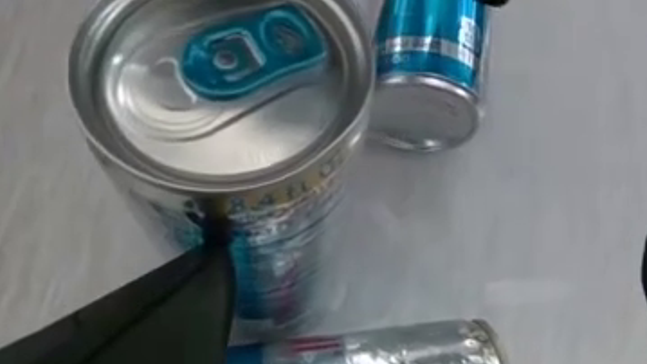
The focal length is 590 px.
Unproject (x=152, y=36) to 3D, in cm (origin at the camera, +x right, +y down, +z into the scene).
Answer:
(-2.9, -2.5, 10.3)

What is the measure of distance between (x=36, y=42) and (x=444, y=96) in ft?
0.578

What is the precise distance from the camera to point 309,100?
100 millimetres

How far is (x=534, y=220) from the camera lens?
235 mm

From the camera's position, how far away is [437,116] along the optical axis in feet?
0.713

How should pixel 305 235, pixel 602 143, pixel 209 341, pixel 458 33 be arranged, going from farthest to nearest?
pixel 602 143 → pixel 458 33 → pixel 305 235 → pixel 209 341

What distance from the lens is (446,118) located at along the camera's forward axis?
8.55 inches

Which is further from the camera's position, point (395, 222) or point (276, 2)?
point (395, 222)

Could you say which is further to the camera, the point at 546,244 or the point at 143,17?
the point at 546,244

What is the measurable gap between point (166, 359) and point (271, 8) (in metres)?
0.061

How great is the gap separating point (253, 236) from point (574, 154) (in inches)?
7.42

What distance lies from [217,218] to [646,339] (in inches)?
7.51

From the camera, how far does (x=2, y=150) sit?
23.9 centimetres

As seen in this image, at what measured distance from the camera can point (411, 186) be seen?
9.45 inches

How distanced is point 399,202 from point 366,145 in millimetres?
29

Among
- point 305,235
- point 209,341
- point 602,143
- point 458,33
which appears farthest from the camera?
point 602,143

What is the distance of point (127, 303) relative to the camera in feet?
0.259

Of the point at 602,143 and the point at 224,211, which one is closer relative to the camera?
the point at 224,211

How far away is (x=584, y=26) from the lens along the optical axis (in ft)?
0.927

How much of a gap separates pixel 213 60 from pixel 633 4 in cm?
27.4

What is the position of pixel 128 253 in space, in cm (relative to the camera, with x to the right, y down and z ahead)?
(-7.1, 2.6, 22.3)

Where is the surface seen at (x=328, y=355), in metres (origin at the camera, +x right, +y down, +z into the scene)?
(0.002, 0.049, 0.165)

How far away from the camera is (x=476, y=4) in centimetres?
22.3
